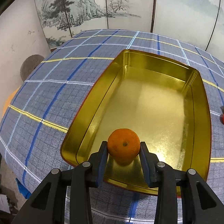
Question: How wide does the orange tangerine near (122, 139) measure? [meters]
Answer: 0.037 m.

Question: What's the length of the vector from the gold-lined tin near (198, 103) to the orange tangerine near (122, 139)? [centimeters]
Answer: 15.9 cm.

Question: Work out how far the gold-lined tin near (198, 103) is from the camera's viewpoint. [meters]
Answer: 0.160 m.

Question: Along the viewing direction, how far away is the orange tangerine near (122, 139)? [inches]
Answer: 4.3 in.

